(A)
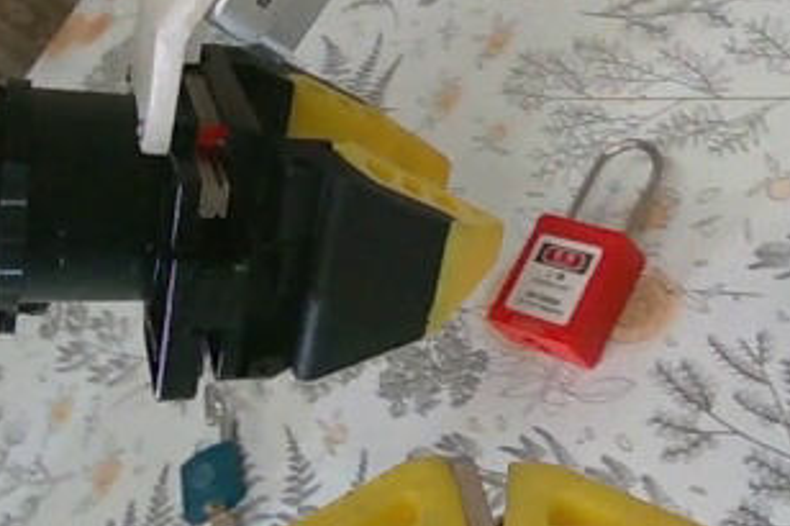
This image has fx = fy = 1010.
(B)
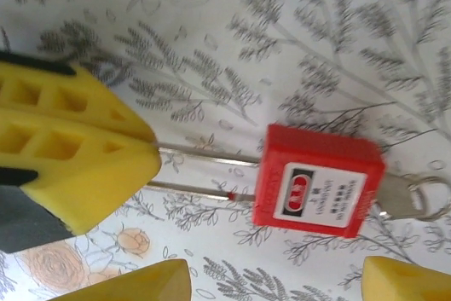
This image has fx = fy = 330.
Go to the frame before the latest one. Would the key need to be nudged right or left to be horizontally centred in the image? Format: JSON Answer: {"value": "right"}
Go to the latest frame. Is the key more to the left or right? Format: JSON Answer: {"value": "right"}
